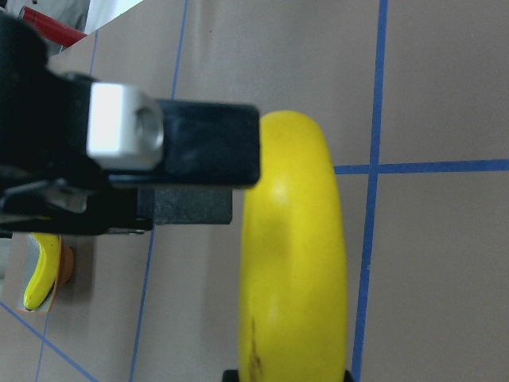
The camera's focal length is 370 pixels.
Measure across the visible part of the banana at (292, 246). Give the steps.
Physical span ≈ 3.9 cm
Edges: (242, 246), (344, 248)
Span in the image = √((344 − 242)² + (248 − 246)²) = 102 px
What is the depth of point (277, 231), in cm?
13.3
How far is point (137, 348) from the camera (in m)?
0.629
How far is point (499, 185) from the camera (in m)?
0.316
